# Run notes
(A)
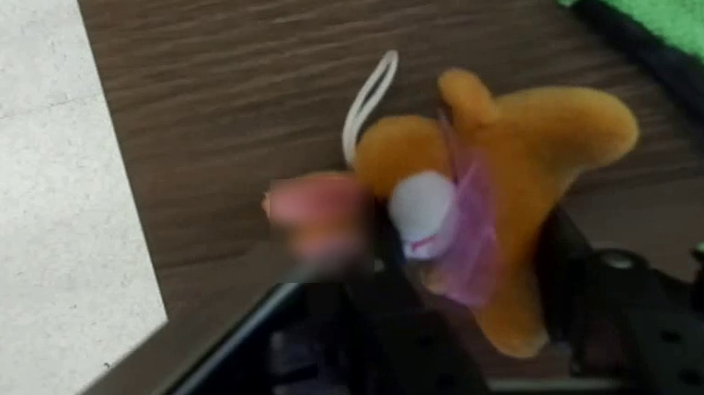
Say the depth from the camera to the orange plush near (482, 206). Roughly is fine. 0.15 meters
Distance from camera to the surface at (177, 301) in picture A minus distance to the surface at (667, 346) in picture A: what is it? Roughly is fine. 0.10 meters
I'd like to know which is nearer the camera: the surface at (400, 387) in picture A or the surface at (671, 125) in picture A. the surface at (400, 387) in picture A
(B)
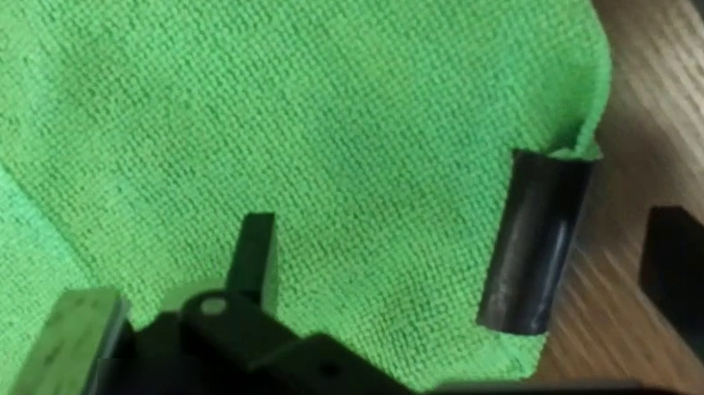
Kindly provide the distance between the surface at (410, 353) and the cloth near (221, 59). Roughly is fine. 0.10 meters
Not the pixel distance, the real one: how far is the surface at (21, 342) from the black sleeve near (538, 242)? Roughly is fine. 0.16 meters
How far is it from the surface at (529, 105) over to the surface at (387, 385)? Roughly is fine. 0.09 meters
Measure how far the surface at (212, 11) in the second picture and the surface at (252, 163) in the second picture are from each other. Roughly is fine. 0.04 meters
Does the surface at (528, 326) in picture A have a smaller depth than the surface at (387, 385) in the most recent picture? no
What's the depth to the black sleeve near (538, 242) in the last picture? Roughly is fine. 0.16 meters
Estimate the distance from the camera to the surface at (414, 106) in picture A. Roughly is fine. 0.18 meters
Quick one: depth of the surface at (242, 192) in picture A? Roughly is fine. 0.19 meters
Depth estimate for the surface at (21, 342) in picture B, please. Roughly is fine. 0.21 meters
